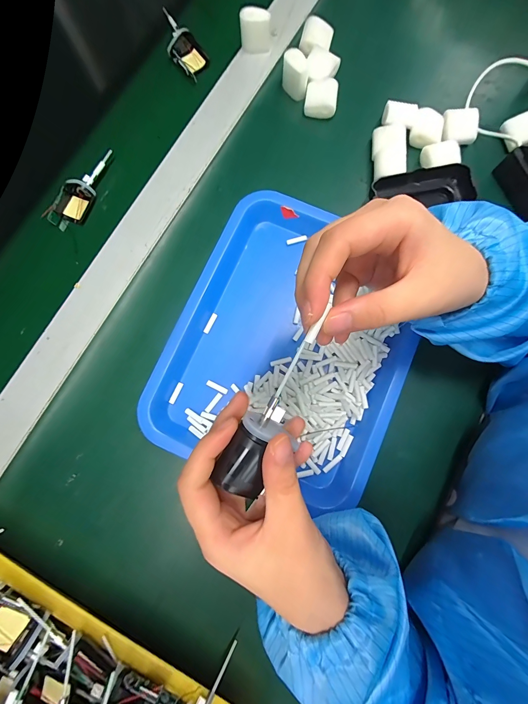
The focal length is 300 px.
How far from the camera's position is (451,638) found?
0.201 meters

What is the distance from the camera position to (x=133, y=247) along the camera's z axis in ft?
1.104

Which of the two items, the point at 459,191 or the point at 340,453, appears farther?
the point at 459,191

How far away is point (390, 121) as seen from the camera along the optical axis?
34.8 cm

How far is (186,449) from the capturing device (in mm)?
285

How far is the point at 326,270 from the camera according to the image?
14.3cm

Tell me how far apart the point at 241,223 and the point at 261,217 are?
0.077 ft

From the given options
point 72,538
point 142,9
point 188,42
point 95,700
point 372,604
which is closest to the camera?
point 372,604

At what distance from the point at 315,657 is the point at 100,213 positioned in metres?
0.457

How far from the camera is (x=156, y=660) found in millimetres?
253

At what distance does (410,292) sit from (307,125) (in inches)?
13.14

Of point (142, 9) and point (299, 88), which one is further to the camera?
point (142, 9)

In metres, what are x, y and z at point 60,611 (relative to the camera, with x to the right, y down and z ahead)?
(-0.171, 0.218, 0.254)

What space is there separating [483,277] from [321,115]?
1.032 ft

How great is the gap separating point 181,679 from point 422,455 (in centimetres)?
29.4

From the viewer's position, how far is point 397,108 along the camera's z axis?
1.135 feet

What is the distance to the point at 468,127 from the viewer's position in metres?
0.358

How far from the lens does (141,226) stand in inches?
13.27

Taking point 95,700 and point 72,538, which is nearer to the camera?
point 95,700

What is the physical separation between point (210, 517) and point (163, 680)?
210 millimetres

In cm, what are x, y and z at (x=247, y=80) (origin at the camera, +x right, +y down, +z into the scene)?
(-2.1, -34.8, 38.8)

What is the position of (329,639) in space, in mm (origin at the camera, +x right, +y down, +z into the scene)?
(34, 149, 157)

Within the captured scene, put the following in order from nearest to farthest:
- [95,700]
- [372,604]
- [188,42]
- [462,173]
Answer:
[372,604], [95,700], [462,173], [188,42]
